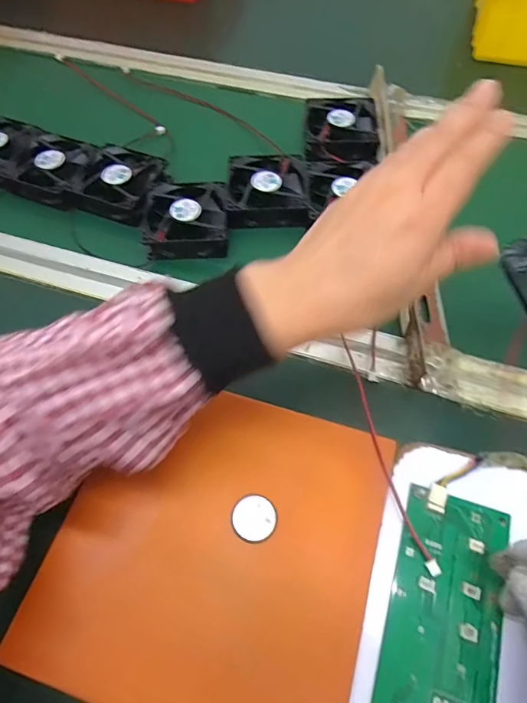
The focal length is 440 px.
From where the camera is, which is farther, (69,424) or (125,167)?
(125,167)

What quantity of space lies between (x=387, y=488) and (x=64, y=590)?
21.7 centimetres

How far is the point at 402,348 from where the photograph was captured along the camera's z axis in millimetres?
369

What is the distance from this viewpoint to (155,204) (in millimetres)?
439

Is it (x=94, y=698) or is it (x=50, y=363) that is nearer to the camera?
(x=50, y=363)

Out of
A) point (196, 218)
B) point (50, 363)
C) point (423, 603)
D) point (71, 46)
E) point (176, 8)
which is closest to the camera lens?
point (50, 363)

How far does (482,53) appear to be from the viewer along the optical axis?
1.834 ft

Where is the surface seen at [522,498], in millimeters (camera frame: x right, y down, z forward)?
(176, 99, 295)

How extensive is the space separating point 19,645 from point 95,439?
5.62 inches

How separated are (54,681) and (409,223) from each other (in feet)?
1.08

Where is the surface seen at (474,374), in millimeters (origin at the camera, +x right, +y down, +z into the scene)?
(172, 19, 355)

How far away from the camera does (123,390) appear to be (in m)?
0.22

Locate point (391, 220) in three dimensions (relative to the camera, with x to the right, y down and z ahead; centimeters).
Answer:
(6.6, -6.7, 22.5)

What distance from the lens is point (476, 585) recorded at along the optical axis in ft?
0.88

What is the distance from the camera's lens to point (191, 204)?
425 mm

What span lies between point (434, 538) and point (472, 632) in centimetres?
5.2

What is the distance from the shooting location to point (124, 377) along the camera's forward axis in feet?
0.72

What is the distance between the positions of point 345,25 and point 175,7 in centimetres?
27.2

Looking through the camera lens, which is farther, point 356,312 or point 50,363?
point 356,312

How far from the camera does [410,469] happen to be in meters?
0.30

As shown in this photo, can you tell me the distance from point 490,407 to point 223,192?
1.034 feet

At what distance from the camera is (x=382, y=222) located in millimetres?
226

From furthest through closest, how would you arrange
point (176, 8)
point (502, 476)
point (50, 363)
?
point (176, 8) > point (502, 476) > point (50, 363)
